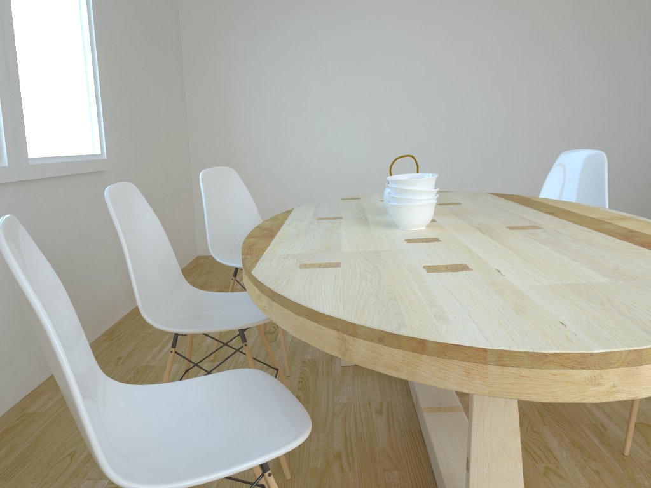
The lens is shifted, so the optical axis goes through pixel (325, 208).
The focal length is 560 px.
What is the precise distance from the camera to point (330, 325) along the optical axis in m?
0.89

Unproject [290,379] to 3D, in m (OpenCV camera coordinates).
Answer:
(-0.15, 0.73, 2.40)

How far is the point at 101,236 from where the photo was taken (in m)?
3.17

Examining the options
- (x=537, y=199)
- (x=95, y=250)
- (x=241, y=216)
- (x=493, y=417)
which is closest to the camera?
(x=493, y=417)

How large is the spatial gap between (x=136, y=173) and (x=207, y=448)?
300 cm

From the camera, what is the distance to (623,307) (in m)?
0.85

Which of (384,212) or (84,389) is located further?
(384,212)

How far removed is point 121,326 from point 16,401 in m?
0.95

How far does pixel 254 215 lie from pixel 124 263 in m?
1.11

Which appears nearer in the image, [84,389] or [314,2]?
[84,389]

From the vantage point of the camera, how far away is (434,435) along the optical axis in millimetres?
1708

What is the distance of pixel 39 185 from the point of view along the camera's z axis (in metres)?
2.55

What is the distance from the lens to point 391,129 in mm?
5057

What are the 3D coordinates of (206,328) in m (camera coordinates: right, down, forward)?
(-0.35, 0.35, 1.66)

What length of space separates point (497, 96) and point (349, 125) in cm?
133

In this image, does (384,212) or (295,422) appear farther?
(384,212)

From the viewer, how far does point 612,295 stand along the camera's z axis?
2.99 ft

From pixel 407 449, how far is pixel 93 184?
7.24 ft

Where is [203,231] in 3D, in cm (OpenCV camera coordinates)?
(-113, 21, 521)

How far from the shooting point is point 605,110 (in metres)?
4.99

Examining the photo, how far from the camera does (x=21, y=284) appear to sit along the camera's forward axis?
2.70 feet

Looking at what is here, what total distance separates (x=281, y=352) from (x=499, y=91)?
3.37 m

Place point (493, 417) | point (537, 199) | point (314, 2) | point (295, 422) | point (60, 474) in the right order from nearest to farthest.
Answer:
point (295, 422) < point (493, 417) < point (60, 474) < point (537, 199) < point (314, 2)
